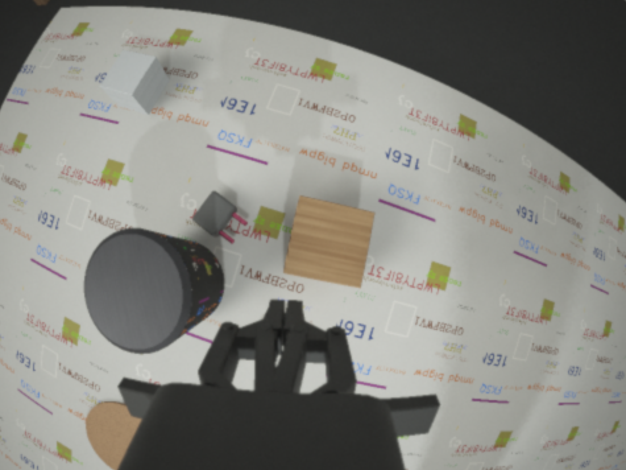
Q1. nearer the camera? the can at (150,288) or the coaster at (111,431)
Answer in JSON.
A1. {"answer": "can"}

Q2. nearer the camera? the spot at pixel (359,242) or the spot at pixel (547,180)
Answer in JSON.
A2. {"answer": "spot at pixel (359,242)"}

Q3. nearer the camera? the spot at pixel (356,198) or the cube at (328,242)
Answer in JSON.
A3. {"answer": "cube at (328,242)"}

